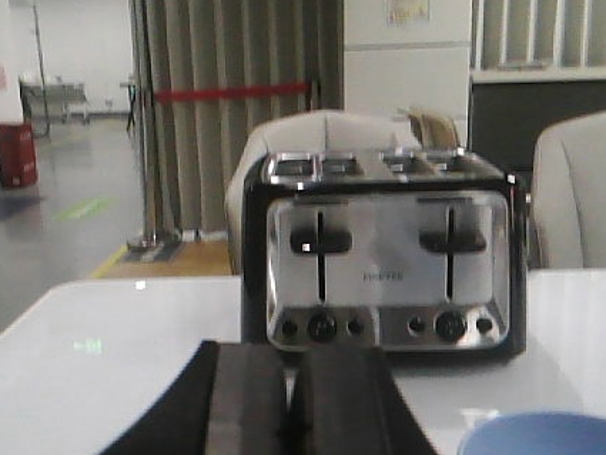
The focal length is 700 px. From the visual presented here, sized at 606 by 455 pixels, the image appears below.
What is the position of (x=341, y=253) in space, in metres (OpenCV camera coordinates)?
(0.034, 0.023, 0.613)

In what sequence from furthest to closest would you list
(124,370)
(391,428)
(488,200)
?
(124,370) > (488,200) > (391,428)

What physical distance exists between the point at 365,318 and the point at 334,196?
11.6 cm

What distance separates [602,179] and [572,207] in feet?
0.361

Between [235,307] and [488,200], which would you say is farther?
[235,307]

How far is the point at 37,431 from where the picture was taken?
1.820 feet

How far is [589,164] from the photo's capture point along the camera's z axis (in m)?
1.418

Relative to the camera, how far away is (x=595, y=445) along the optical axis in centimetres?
44.4

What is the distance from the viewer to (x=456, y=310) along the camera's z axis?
63.2 cm

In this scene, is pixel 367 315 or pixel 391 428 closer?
pixel 391 428

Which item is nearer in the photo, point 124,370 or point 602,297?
point 124,370

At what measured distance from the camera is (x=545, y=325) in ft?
2.499

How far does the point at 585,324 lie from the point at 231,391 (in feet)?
2.407

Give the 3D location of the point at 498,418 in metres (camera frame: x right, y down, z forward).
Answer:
(0.124, 0.121, 0.447)

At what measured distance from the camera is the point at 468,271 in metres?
0.627

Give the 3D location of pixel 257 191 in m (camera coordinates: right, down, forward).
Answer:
(-0.041, -0.032, 0.625)

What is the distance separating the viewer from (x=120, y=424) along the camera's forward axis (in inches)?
22.14

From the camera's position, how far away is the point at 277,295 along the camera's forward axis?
24.92 inches

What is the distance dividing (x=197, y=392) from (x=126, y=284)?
0.864 metres

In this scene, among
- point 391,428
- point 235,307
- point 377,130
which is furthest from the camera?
point 377,130

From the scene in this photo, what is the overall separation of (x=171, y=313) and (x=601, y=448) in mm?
509

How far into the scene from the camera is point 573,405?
0.585m

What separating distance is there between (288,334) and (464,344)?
157 millimetres
